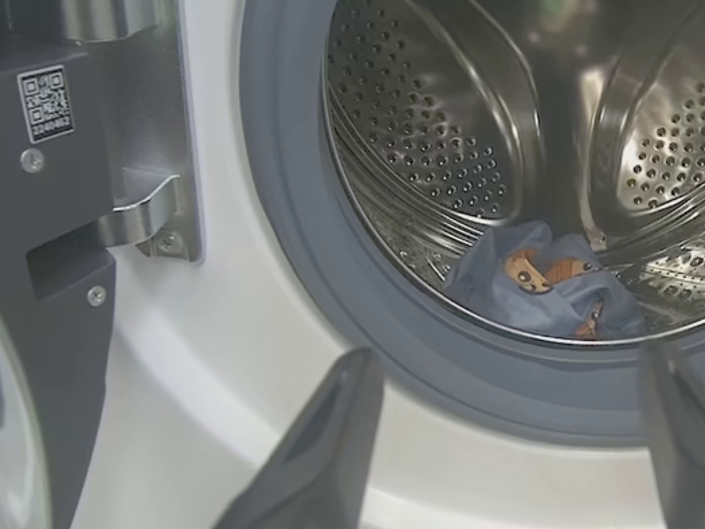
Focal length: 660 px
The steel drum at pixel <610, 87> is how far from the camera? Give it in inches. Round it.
It's about 23 in away.
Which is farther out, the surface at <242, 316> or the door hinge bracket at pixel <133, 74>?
The farther one is the surface at <242, 316>.
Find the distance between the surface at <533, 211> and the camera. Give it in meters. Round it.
About 0.66 m.
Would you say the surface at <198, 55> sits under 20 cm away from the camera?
No.
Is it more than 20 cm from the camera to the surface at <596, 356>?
Yes.
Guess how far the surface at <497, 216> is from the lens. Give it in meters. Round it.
Depth: 0.68 m.
